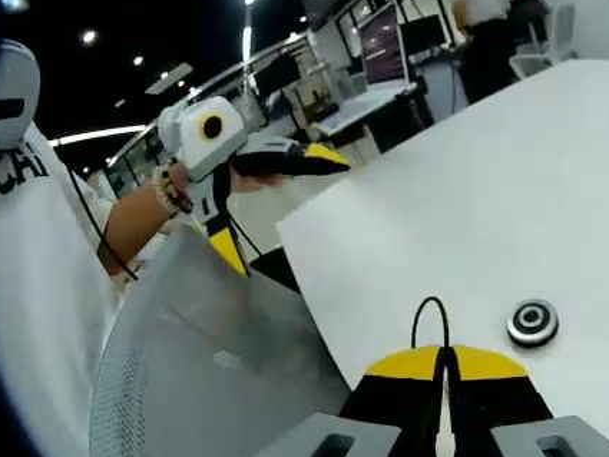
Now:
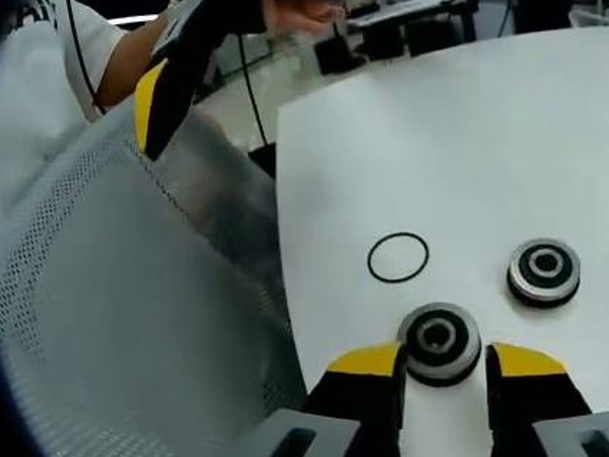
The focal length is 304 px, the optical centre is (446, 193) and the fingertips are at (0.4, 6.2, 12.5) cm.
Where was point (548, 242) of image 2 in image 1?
[531, 302]
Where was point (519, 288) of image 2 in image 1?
[515, 337]
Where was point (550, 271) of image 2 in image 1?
[535, 321]
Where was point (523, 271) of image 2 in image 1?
[516, 325]
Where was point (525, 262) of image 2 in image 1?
[516, 319]
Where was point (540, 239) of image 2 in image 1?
[525, 301]
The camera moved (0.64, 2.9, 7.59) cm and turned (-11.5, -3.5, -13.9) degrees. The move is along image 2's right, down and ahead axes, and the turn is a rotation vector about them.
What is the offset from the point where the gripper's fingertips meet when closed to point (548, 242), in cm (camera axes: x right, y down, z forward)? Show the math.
In image 1: (531, 302)
Lens distortion: small
Corrected for the turn = (531, 302) rotated by (11.5, 3.5, 13.9) degrees = (525, 257)
Disparity in x = 525 - 548 = -23 px
Pixels from centre = 525 - 446 = 79 px
Depth = (focal length × move right - pixels from centre × move ahead) / disparity = (304 × 0.64 - 79 × 7.59) / (-23) = (194.56 - 599.61) / (-23) = -405.05 / (-23) = 17.6 cm
Right of the camera ≈ 6.2 cm
Down from the camera ≈ 3.0 cm
From the fingertips = (right, down, depth) - fingertips = (6.2, 3.0, 17.6) - (0.4, 6.2, 12.5) = (5.8, -3.2, 5.1) cm
If I closed now, would that point be between the fingertips? no
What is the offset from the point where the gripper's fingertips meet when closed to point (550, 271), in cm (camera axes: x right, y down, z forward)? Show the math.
In image 1: (535, 321)
Lens distortion: large, but it mostly cancels out here
Corrected for the turn = (535, 321) rotated by (11.5, 3.5, 13.9) degrees = (524, 274)
Disparity in x = 524 - 550 = -26 px
Pixels from centre = 524 - 446 = 78 px
Depth = (focal length × move right - pixels from centre × move ahead) / disparity = (304 × 0.64 - 78 × 7.59) / (-26) = (194.56 - 592.02) / (-26) = -397.46 / (-26) = 15.3 cm
Right of the camera ≈ 5.6 cm
Down from the camera ≈ 4.2 cm
From the fingertips = (right, down, depth) - fingertips = (5.6, 4.2, 15.3) - (0.4, 6.2, 12.5) = (5.2, -2.0, 2.8) cm
If I closed now, would that point be between the fingertips? no
